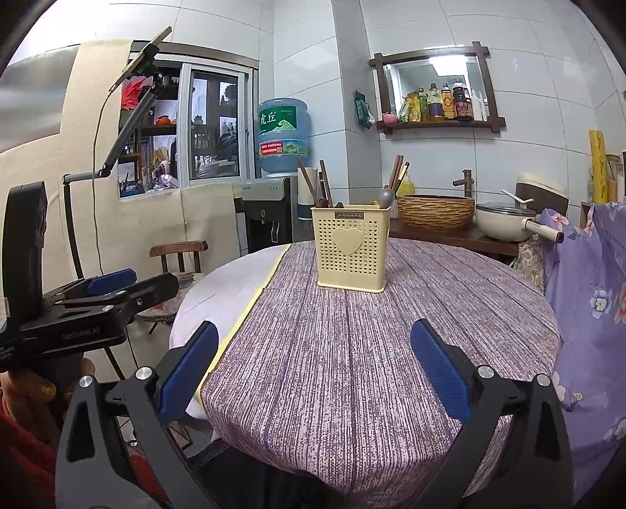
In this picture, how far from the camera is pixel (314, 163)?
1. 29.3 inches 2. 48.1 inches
2
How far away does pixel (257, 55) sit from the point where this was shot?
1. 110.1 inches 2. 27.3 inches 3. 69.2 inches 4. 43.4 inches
4
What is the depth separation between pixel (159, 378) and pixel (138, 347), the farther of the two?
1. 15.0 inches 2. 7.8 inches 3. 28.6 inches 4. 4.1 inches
3
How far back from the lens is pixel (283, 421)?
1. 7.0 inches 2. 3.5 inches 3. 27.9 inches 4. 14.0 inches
1
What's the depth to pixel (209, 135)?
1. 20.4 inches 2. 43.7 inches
2
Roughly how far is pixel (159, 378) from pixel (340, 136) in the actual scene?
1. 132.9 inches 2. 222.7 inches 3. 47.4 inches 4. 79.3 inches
3
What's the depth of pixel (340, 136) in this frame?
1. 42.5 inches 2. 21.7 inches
1
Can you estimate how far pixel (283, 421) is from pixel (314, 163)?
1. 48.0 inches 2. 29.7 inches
1
